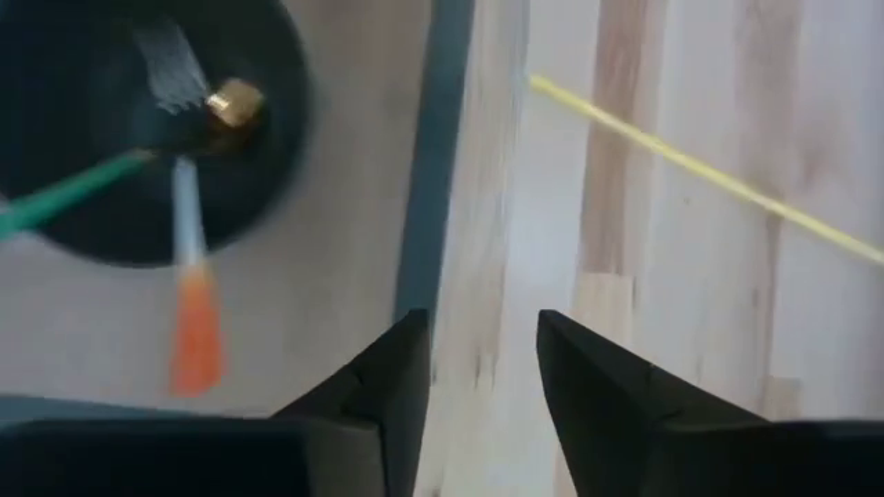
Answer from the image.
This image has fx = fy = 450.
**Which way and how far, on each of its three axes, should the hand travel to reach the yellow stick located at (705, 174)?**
right by 15.3 centimeters, up by 0.3 centimeters, forward by 18.0 centimeters

